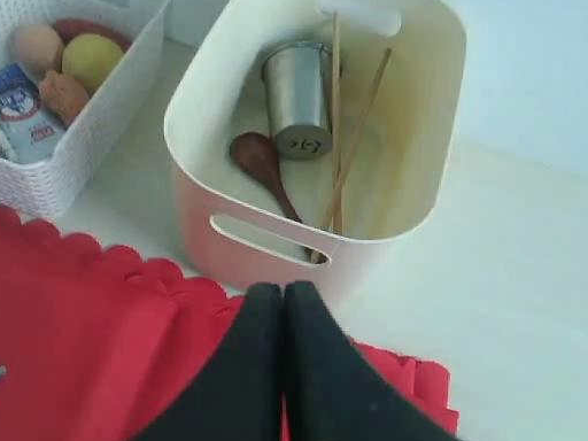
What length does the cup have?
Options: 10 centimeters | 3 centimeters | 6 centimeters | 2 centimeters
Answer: 10 centimeters
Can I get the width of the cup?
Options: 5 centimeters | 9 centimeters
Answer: 5 centimeters
